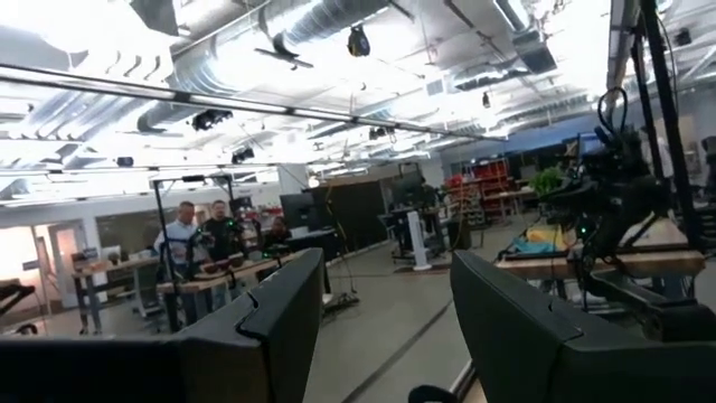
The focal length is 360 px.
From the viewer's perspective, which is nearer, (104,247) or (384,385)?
(384,385)

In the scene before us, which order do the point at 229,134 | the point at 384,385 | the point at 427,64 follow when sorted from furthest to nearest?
the point at 229,134 > the point at 427,64 > the point at 384,385

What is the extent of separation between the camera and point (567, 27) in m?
4.178

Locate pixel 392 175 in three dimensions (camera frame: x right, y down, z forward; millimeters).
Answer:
(552, -511, 6323)

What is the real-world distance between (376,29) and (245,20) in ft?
5.069

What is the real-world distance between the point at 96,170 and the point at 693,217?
20.937 ft

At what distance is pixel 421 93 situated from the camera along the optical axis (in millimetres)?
5595

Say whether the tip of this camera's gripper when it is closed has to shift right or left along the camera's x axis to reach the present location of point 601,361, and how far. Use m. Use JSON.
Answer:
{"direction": "right", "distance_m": 0.024}

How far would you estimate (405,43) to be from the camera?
175.49 inches

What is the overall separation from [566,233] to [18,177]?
6.317 metres

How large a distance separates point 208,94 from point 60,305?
3.399 m

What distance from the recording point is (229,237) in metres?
3.985

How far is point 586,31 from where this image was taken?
168.12 inches

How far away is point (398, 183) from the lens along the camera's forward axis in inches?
247.01

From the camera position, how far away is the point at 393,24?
4.046m

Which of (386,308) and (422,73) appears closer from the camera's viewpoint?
(386,308)

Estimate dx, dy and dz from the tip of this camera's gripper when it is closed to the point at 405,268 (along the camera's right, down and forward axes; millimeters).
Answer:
(761, 1064, 6085)

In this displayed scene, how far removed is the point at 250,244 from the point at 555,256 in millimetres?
3629

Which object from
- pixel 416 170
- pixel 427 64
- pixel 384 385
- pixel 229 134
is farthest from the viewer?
pixel 416 170

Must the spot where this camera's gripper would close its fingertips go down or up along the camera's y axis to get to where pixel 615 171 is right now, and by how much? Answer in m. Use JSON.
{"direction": "up", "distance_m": 0.079}

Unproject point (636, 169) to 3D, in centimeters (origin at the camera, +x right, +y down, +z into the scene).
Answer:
(51.2, -6.5, 66.5)

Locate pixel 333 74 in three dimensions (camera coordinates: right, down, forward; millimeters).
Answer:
(-353, -1736, 4832)

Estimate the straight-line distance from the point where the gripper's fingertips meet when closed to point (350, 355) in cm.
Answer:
337.1

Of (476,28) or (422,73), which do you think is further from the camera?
(422,73)

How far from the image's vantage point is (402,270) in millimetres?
6047

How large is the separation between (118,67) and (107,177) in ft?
8.783

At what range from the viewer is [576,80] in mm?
5233
